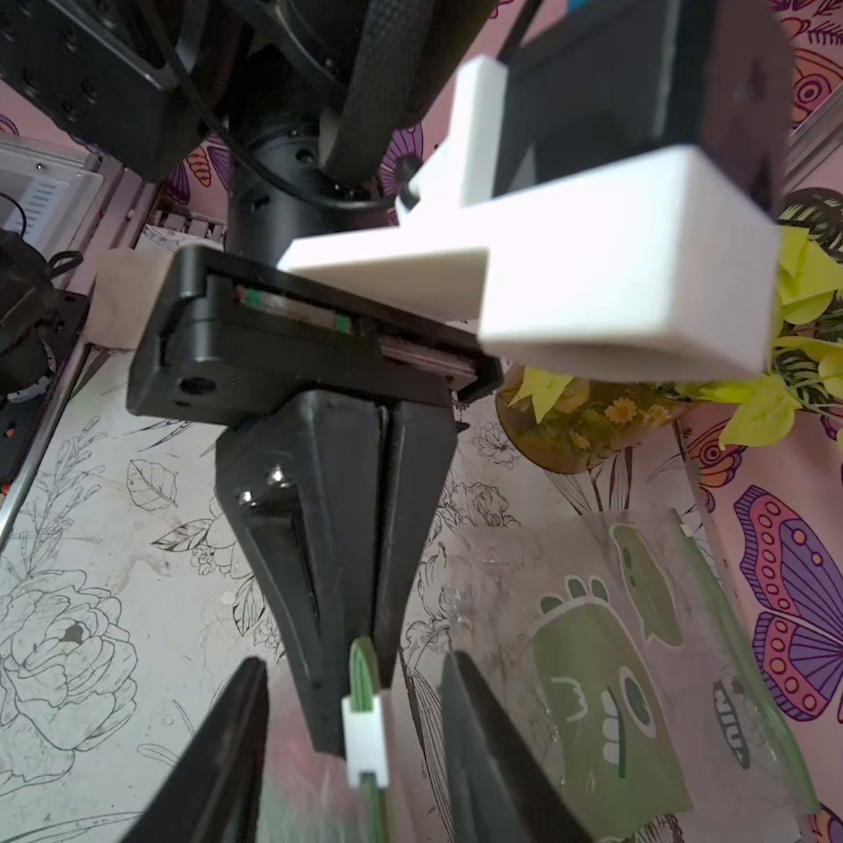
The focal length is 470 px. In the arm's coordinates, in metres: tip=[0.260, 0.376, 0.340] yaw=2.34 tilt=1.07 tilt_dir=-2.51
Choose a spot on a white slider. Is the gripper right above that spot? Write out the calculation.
White slider: pixel (364, 736)
Spot straight below the gripper: (346, 689)
Error right in the image ≈ 0.004 m
Error up in the image ≈ -0.008 m
Image right, in the arm's axes = (cos(yaw), sin(yaw)) = (cos(2.34), sin(2.34)) = (-0.696, 0.718)
Image up, in the arm's axes = (-sin(yaw), cos(yaw)) = (-0.718, -0.696)
Move = error right × image right + error up × image up = 0.004 × (-0.696, 0.718) + (-0.008) × (-0.718, -0.696) = (0.003, 0.008) m
New position = tip + move = (0.260, 0.376) + (0.003, 0.008) = (0.263, 0.384) m
Distance to move = √(0.003² + 0.008²) = 0.009 m
Lined up (within 0.02 m)? 0.009 < 0.02, so yes
